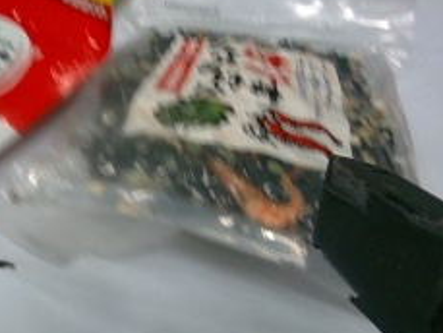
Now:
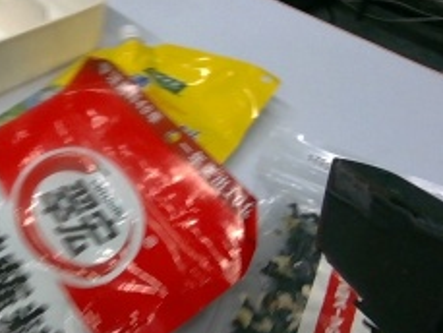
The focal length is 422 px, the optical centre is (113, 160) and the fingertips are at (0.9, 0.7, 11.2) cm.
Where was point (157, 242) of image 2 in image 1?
[44, 56]
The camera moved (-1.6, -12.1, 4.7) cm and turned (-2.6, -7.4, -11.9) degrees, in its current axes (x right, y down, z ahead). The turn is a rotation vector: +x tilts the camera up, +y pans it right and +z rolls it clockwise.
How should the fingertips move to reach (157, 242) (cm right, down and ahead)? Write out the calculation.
In image 1: (44, 56)
Lens distortion: small
Corrected for the turn = (44, 56) rotated by (2.6, 7.4, 11.9) degrees = (123, 30)
Shift in y = 30 - 242 = -212 px
Pixels from centre = 30 - 160 = -130 px
Depth = (focal length × move down - pixels from centre × move ahead) / shift = (422 × (-12.1) - (-130) × 4.7) / (-212) = (-5106.2 - (-611)) / (-212) = -4495.2 / (-212) = 21.2 cm
Right of the camera = (x - centre x) × depth / focal length = (157 - 113) × 21.2 / 422 = 2.2 cm
Down from the camera = (y - centre y) × depth / focal length = (242 - 160) × 21.2 / 422 = 4.1 cm
From the fingertips = (right, down, depth) - fingertips = (2.2, 4.1, 21.2) - (0.9, 0.7, 11.2) = (1.3, 3.4, 10.0) cm
Between the fingers? no
